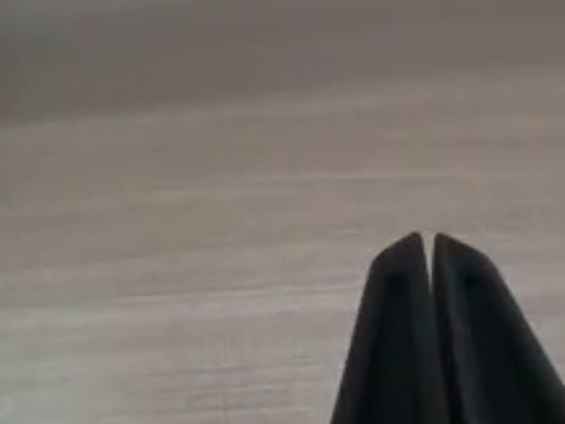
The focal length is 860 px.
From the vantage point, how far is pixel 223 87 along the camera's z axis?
51.9 centimetres

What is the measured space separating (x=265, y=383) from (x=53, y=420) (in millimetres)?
102

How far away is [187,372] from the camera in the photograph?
1.363 feet

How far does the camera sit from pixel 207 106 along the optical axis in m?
0.512

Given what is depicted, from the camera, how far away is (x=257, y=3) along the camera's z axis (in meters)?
0.557

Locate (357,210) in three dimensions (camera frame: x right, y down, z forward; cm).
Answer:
(4.1, 0.0, 46.2)

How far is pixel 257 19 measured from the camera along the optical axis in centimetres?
55.0

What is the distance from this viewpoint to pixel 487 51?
20.44 inches

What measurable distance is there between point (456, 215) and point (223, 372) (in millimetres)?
149

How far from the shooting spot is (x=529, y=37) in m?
0.522

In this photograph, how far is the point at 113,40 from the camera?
0.549 metres

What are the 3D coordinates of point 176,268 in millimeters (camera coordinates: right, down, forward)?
(-54, 30, 451)

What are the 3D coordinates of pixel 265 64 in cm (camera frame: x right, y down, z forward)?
(-0.8, -8.7, 52.7)

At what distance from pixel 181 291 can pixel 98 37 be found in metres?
0.193

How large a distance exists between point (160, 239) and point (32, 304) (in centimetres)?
7.3

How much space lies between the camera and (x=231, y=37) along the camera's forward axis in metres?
0.543
